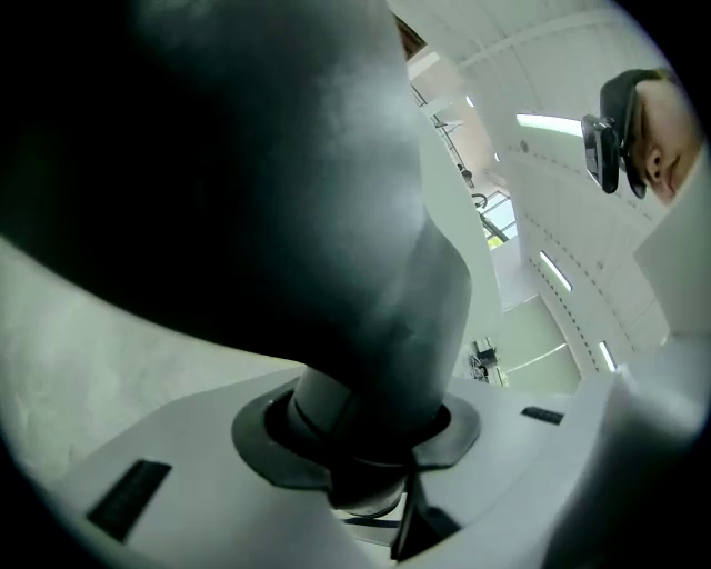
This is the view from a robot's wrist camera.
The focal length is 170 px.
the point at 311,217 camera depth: 0.082 m
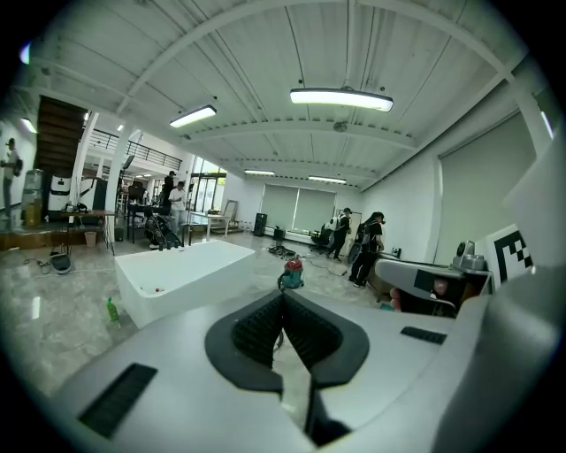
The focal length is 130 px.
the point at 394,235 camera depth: 2.535 m
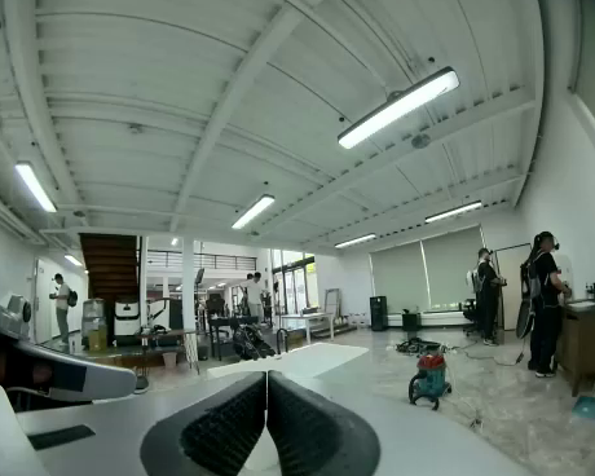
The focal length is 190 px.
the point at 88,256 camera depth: 2.988 m
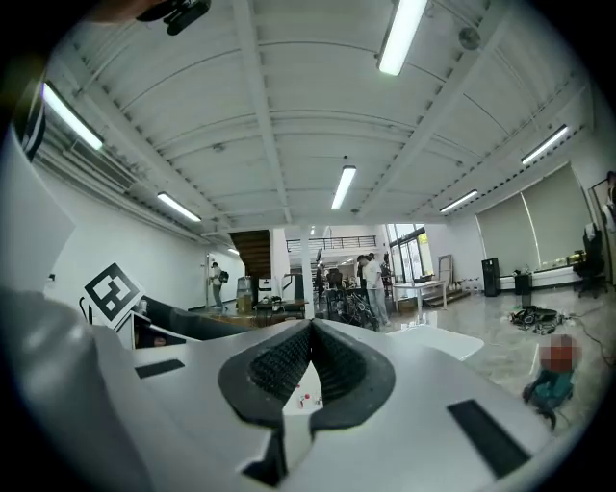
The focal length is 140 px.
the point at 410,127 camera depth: 1.416 m
